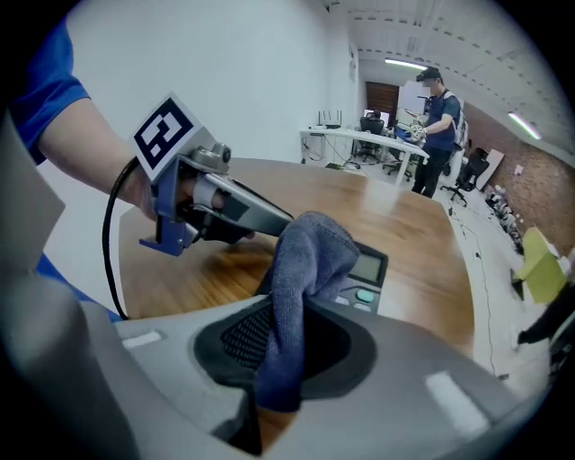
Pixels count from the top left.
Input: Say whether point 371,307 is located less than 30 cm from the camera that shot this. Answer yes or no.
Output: yes
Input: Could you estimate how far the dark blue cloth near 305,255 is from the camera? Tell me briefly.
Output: About 10.4 cm from the camera.
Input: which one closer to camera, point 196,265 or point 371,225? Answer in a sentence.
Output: It looks like point 196,265 is nearer.
